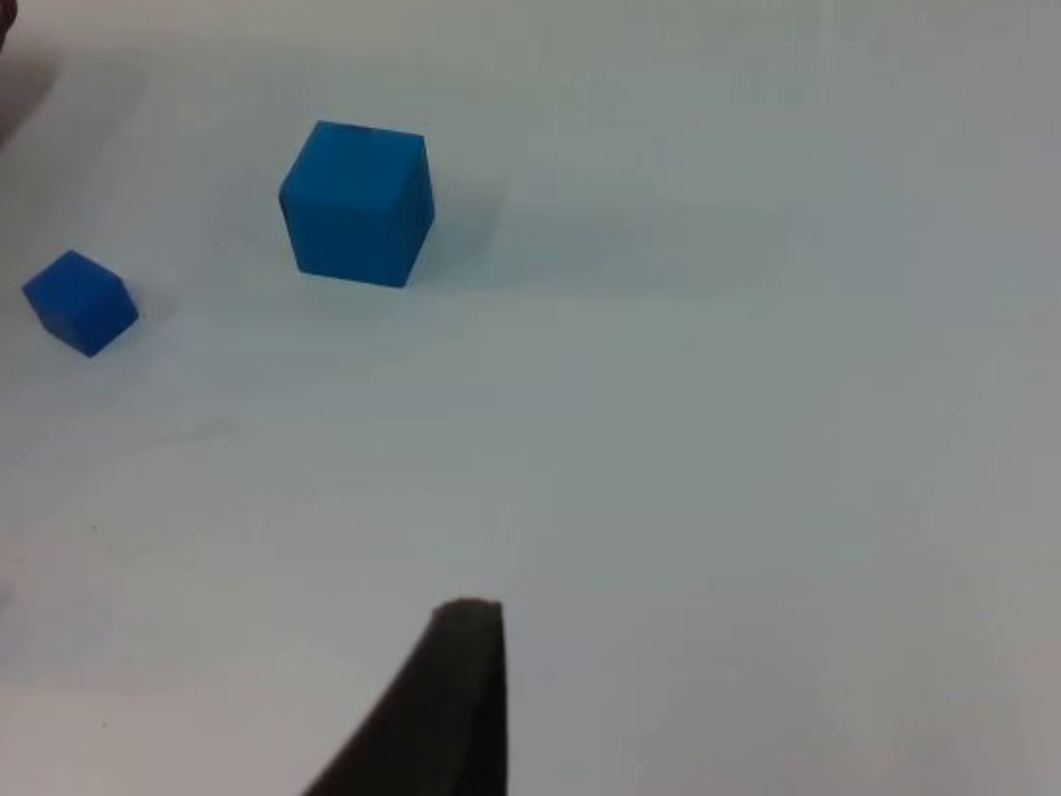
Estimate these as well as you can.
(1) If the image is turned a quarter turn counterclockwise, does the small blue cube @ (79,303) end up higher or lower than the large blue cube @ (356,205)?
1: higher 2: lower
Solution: 2
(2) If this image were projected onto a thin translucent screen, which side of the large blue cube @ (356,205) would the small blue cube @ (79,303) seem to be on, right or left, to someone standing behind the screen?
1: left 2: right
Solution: 2
